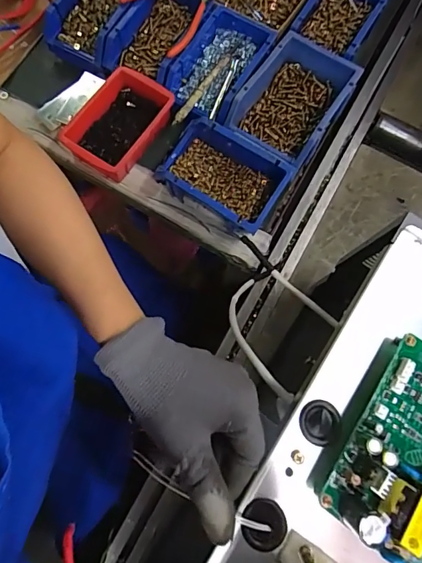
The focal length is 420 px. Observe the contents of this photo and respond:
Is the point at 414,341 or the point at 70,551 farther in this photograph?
the point at 414,341

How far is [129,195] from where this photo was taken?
0.579m

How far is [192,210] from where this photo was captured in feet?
1.904

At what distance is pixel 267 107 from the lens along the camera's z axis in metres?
0.587

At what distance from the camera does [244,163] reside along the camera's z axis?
1.870ft

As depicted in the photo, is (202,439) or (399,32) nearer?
(202,439)

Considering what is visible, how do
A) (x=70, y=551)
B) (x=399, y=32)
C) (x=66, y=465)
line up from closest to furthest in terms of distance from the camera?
1. (x=70, y=551)
2. (x=66, y=465)
3. (x=399, y=32)

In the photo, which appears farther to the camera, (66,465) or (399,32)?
(399,32)

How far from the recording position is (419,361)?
312 millimetres

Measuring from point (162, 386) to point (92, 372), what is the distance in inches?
5.46

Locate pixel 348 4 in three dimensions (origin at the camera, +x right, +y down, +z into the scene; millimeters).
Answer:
(213, -428, 594)

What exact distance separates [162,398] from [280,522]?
118 mm

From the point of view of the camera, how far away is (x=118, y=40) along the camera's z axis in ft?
1.828

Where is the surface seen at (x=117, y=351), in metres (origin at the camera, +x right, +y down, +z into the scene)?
(-0.063, 0.044, 0.295)

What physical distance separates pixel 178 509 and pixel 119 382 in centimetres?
33.8

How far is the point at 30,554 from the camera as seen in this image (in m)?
0.373

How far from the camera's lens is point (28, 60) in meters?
0.614

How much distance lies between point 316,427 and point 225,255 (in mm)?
291

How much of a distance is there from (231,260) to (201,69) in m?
0.287

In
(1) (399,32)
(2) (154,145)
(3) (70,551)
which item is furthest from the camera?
(1) (399,32)

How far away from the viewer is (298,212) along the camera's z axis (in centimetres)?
61.0

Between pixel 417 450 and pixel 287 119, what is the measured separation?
1.468 ft

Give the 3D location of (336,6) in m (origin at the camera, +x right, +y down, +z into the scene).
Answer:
(0.191, -0.421, 0.589)
